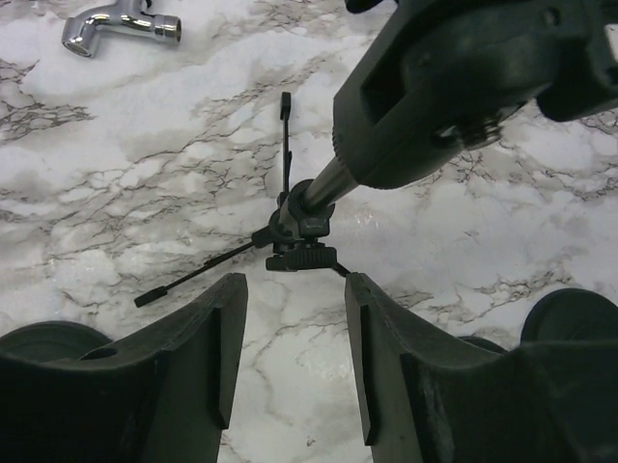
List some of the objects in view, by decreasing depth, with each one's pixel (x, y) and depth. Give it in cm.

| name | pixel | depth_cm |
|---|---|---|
| dark green round object | [565, 313] | 33.1 |
| chrome faucet | [80, 36] | 27.2 |
| dark green round object | [50, 340] | 25.8 |

